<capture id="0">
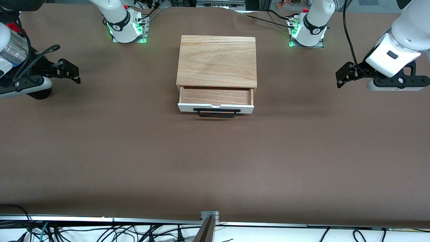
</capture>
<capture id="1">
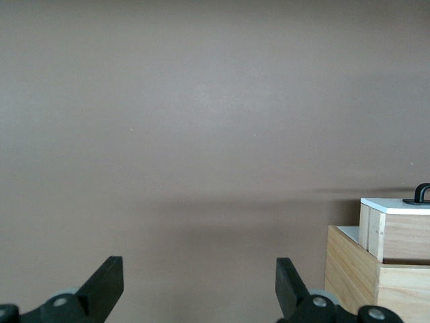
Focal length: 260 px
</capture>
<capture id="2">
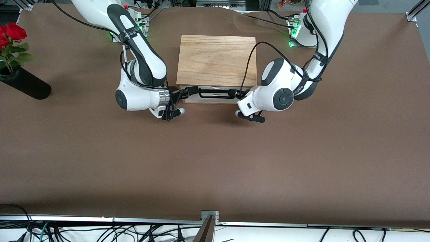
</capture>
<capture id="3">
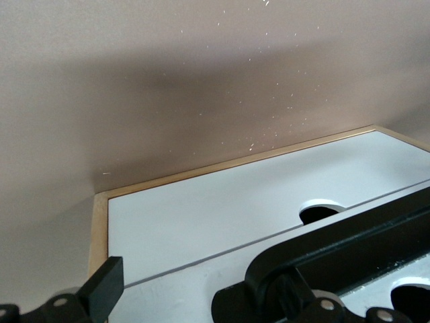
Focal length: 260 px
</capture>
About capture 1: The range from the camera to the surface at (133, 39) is 22.2 inches.
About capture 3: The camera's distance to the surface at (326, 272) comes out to 5.5 inches.
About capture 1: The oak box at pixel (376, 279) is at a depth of 15.9 inches.
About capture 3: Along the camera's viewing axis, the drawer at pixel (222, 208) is 9.5 inches out.
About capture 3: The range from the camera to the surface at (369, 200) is 9.4 inches.
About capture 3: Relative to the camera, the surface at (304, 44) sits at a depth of 10.2 inches.
